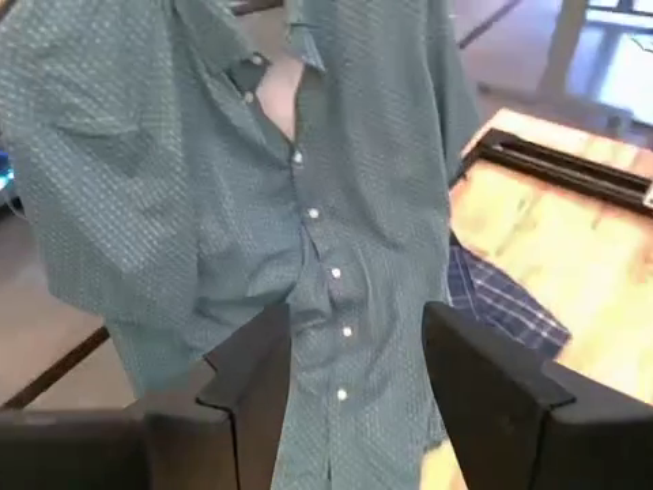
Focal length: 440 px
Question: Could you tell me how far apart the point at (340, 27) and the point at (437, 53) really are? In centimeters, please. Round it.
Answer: 12

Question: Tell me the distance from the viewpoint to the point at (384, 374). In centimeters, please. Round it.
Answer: 55

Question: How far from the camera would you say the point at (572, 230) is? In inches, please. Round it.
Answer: 28

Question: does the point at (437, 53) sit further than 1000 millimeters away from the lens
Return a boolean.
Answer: false

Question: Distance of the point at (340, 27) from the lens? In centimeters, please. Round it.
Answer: 46

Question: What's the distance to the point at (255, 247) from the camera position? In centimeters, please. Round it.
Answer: 53

